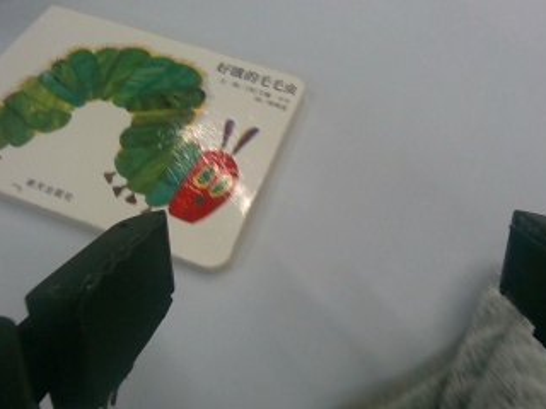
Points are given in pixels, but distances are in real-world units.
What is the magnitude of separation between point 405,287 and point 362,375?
0.05 m

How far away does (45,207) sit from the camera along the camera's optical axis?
19.4cm

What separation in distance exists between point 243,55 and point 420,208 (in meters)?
0.15

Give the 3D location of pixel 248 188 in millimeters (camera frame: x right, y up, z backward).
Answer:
(-13, 9, -197)

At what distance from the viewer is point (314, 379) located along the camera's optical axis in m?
0.16

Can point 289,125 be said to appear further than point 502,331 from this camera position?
Yes

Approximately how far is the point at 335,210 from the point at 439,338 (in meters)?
0.08

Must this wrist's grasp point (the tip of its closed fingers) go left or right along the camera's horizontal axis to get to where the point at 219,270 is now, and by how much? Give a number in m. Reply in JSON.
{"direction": "left", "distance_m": 0.044}

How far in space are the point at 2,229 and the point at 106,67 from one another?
0.11 metres

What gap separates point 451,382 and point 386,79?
181 millimetres

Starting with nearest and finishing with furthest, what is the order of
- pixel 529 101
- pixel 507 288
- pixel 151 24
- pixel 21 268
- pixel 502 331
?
pixel 507 288 → pixel 502 331 → pixel 21 268 → pixel 529 101 → pixel 151 24

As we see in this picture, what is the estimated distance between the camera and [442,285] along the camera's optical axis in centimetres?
17.8

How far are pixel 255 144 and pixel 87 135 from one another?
91 mm

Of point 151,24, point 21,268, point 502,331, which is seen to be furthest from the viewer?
point 151,24

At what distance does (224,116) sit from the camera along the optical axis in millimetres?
215

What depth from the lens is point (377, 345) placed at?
0.549 feet

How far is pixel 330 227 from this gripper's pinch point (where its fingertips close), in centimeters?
8.4

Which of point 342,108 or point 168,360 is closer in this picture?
point 168,360

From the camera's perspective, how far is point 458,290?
176 millimetres

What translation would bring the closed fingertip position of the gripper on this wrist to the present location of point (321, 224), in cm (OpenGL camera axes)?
(0.8, -0.4, -8.4)

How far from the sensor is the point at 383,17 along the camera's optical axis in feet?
0.87

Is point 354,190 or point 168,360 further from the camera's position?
point 354,190

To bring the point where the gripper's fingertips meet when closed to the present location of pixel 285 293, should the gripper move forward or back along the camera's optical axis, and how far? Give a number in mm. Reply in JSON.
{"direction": "forward", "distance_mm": 69}

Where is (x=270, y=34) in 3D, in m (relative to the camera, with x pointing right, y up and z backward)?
(-0.001, 0.119, -0.259)

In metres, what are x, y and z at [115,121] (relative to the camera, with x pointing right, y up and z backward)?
(-0.087, 0.046, -0.214)

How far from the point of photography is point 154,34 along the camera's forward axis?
0.24 metres

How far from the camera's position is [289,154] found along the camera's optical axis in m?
0.22
